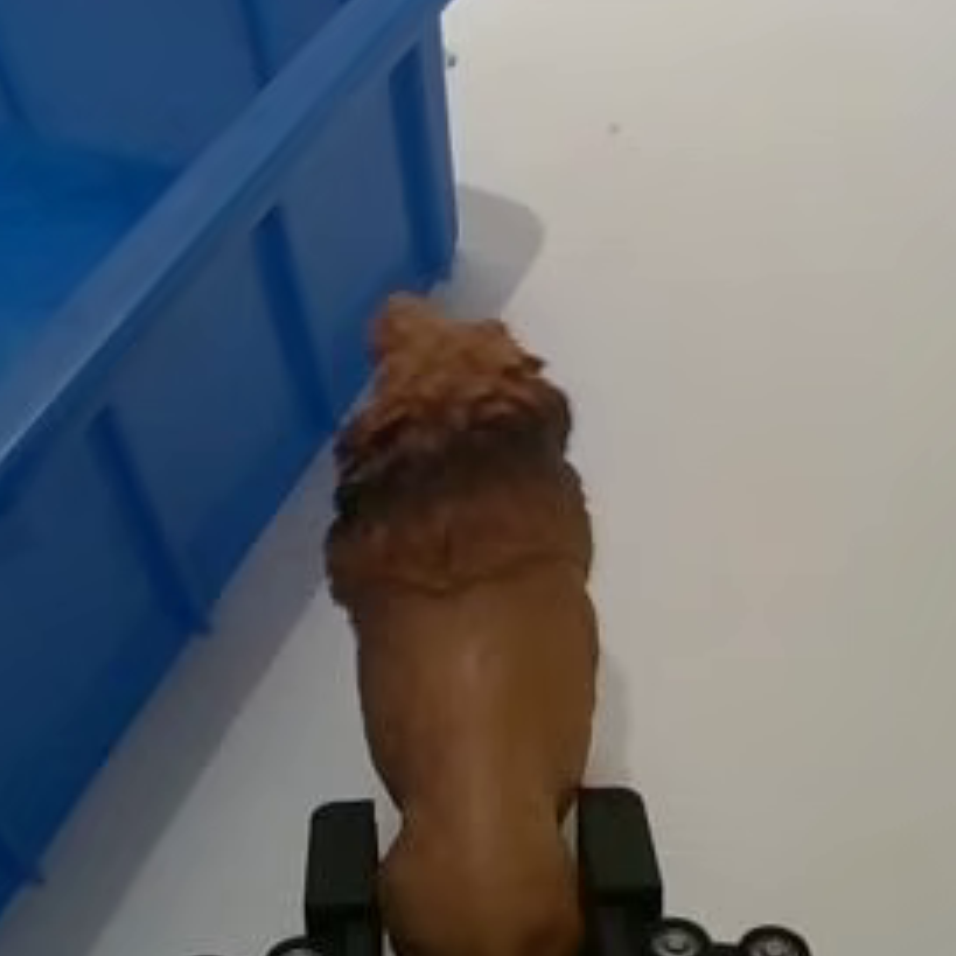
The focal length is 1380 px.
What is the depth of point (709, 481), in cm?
24.3
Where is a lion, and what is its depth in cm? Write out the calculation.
Pixel: (463, 646)
Edges: (363, 715), (598, 701)
Size in pixels = sqrt((598 - 363)**2 + (715 - 701)**2) = 235 px
True size ~ 2.8 cm
Distance = focal length * true size / size in pixels = 1380 * 2.8 / 235 = 16.4 cm
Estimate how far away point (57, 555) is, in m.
0.18
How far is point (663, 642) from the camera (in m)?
0.22
